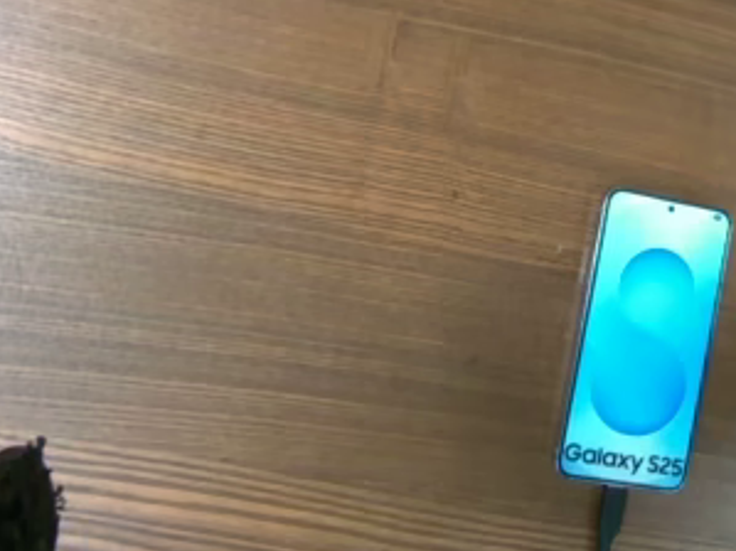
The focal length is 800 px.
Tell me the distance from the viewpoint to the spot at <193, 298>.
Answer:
Along the camera's viewing axis, the spot at <193, 298> is 37.6 cm out.
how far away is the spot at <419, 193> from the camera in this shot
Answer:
From the lens, the spot at <419, 193> is about 38.3 cm away.
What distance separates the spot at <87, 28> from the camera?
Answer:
The spot at <87, 28> has a depth from the camera of 36.3 cm.
